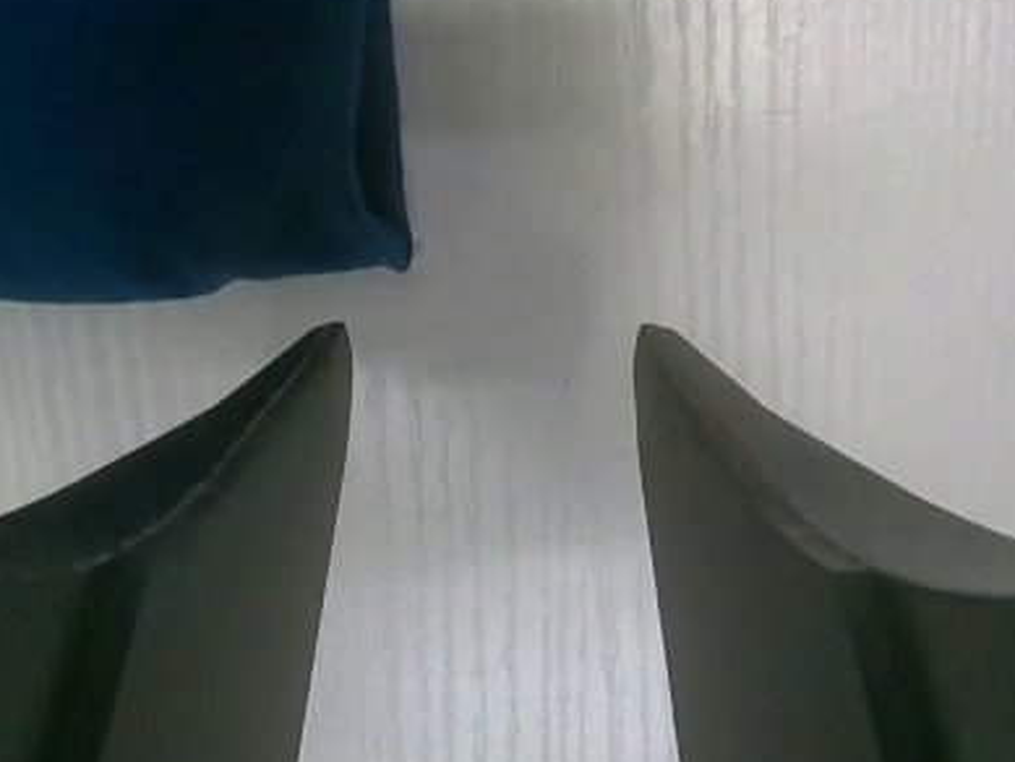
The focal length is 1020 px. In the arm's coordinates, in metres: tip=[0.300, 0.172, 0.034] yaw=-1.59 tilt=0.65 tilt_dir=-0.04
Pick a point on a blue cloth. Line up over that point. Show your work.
Blue cloth: at (24, 22)
Where the gripper would land: (484, 315)
Error right in the picture ≈ -0.066 m
Error up in the picture ≈ 0.050 m
Picture right, in the arm's axes = (cos(yaw), sin(yaw)) = (cos(-1.59), sin(-1.59)) = (-0.019, -1.000)
Picture up, in the arm's axes = (-sin(yaw), cos(yaw)) = (1.000, -0.019)
Move = error right × picture right + error up × picture up = -0.066 × (-0.019, -1.000) + 0.050 × (1.000, -0.019) = (0.051, 0.065) m
New position = tip + move = (0.300, 0.172) + (0.051, 0.065) = (0.351, 0.237) m
Distance to move = √(0.051² + 0.065²) = 0.083 m
Lined up to begin with (within 0.02 m)? 0.083 ≥ 0.02, so no
